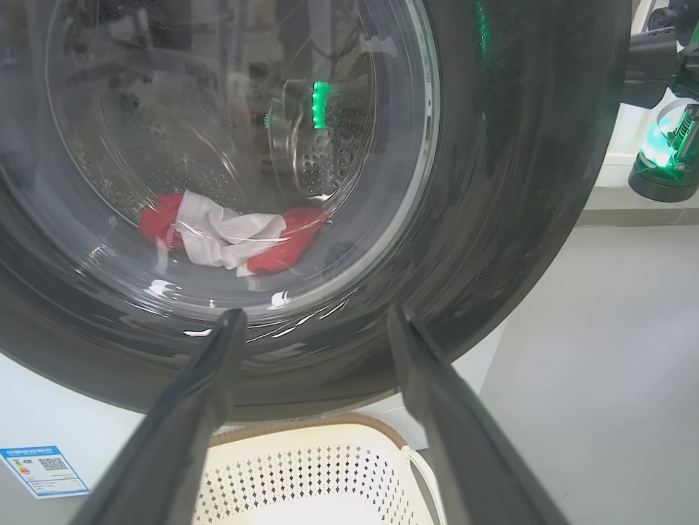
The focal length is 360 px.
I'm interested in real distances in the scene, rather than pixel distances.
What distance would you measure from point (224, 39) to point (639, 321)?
97.3 centimetres

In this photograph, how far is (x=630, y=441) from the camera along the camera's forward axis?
56.1 centimetres

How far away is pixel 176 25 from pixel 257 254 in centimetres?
20.4

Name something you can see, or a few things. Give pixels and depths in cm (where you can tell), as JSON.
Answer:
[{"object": "blue label sticker", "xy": [42, 469], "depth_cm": 37.8}, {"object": "washing machine door", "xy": [519, 182]}]

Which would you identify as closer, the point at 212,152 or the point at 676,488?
the point at 212,152

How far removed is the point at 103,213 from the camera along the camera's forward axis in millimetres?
300

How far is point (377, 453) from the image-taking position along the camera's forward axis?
0.42 meters

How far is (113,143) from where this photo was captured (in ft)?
0.95

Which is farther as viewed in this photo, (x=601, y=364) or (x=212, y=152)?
(x=601, y=364)

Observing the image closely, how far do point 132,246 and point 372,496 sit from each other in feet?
1.34

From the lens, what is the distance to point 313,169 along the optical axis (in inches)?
13.09

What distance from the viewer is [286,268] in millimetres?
340

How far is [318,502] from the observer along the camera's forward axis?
0.45m

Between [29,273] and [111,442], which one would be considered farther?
[111,442]

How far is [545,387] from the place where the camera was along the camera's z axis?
25.29 inches

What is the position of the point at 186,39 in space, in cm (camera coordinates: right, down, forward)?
(-12.5, -17.1, 25.7)

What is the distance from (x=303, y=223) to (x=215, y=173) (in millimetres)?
97

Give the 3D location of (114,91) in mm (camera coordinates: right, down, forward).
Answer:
(-191, -139, 269)
